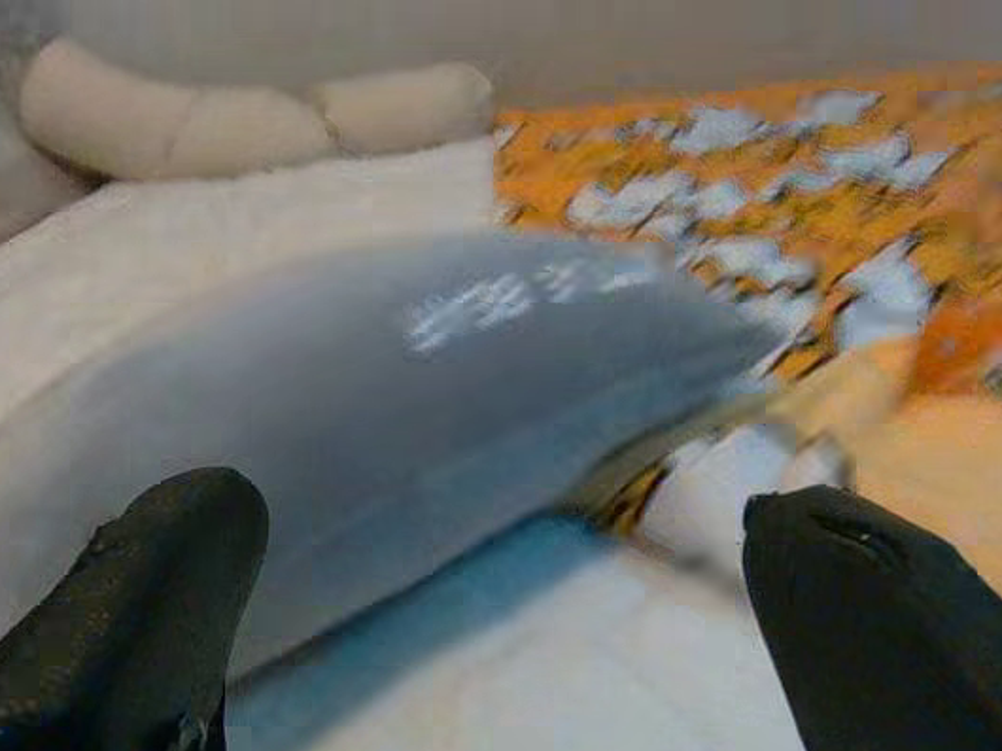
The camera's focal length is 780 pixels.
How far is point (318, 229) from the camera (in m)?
0.93
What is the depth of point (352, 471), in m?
0.31
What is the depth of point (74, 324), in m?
0.79
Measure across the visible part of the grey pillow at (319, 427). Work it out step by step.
Actual size ≈ 16.0 cm
Endpoints: (243, 283), (403, 585)
Apparent size = √((403 − 243)² + (585 − 283)²) = 342 px
